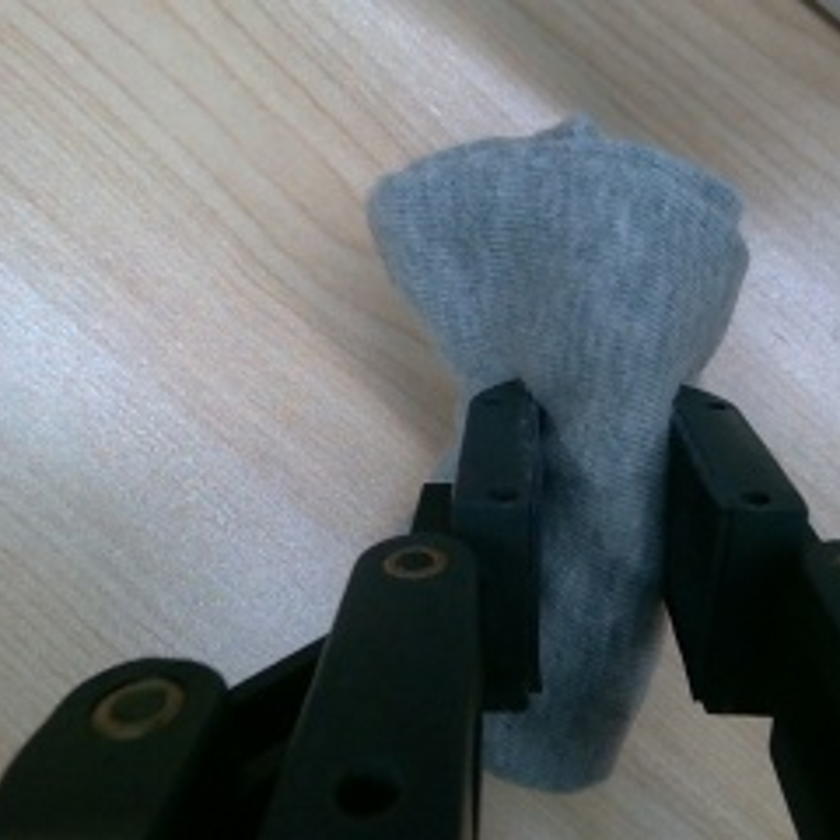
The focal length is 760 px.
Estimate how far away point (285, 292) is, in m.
0.131
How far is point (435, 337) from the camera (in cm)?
9.7
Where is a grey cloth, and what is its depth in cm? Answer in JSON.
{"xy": [558, 239], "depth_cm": 8.5}
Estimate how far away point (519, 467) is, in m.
0.079
